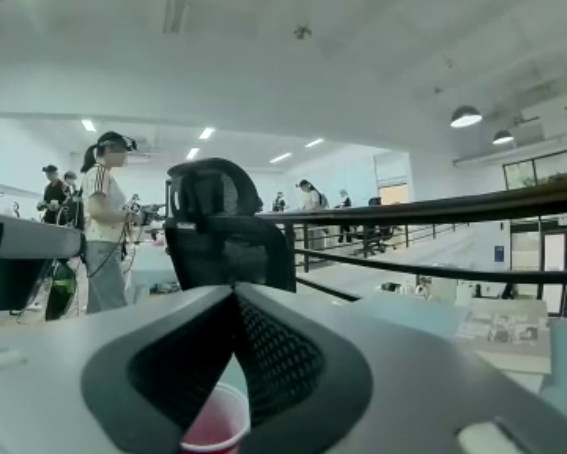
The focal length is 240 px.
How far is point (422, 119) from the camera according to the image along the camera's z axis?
4.768 meters

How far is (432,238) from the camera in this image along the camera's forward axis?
208.97 inches

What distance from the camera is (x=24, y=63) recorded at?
1.357 meters

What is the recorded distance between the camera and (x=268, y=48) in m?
2.902

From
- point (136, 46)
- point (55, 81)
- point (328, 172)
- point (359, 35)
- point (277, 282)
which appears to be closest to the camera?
point (277, 282)

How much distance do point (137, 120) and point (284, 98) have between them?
209.6 centimetres

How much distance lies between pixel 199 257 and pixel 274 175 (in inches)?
180.73

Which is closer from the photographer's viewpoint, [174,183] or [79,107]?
[174,183]

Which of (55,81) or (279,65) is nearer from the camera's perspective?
(55,81)

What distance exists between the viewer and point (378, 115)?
163.11 inches

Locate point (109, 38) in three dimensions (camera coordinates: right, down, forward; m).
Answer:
(-2.121, -2.279, 1.850)

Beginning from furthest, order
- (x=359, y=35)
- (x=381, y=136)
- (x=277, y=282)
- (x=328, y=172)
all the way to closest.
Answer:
(x=328, y=172) → (x=381, y=136) → (x=359, y=35) → (x=277, y=282)

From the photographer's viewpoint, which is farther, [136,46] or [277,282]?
[136,46]

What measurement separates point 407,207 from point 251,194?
1.931ft

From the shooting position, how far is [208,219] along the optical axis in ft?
1.928

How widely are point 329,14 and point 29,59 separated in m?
4.037

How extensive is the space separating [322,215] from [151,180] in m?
4.589

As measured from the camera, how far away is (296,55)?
10.307ft

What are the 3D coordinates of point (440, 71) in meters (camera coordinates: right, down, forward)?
(3.011, -2.604, 3.497)

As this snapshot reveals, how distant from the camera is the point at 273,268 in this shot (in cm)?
53.8

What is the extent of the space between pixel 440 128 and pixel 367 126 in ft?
8.436

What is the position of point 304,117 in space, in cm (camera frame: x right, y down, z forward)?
(36.8, -164.6, 340.9)

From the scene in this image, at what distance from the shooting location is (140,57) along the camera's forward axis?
210.8 cm
